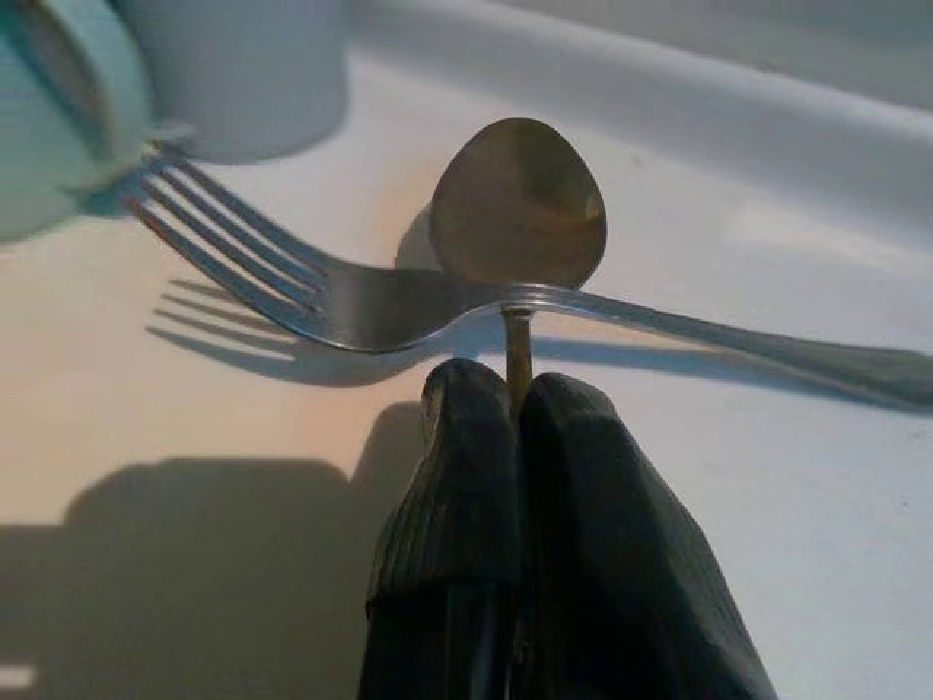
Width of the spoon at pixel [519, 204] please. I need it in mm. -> My estimate is 42 mm.
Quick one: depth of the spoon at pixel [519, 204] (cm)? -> Somewhere near 14.2 cm.
